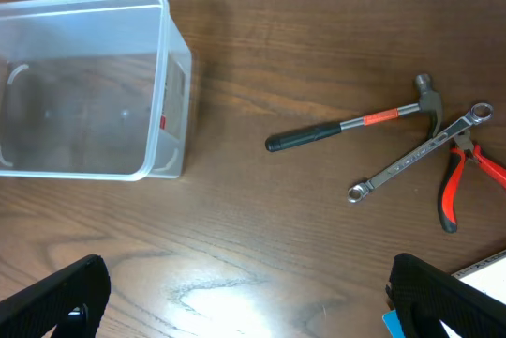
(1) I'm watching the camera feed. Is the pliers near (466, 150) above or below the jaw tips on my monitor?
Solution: The pliers near (466, 150) appears above the jaw tips in the photo.
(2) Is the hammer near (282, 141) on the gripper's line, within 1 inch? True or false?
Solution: False
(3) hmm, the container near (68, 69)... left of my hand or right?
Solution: In the photo, the container near (68, 69) is found to the left of the gripper.
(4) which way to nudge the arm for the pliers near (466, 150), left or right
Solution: To bring the tool in line with the pliers near (466, 150), nudge it right.
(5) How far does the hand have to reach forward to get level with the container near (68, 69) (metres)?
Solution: The forward distance from the fingertips along the gripper's axis to the container near (68, 69) is 0.362 metres.
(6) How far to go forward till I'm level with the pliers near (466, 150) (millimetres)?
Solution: The along-axis distance from the fingertips to the pliers near (466, 150) works out to 205 millimetres.
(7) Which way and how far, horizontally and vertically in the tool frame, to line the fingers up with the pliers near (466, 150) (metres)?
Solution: The in-plane displacement from the gripper axis to the pliers near (466, 150) amounts to 0.216 metres to the right and 0.036 metres down.
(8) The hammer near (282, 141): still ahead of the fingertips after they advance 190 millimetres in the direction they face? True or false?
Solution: True
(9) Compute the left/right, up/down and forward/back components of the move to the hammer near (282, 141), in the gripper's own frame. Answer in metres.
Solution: In the end effector's own frame, reaching the hammer near (282, 141) takes a move of 0.041 metres to the right, 0.042 metres down and 0.248 metres forward.
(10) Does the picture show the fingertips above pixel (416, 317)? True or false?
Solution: True.
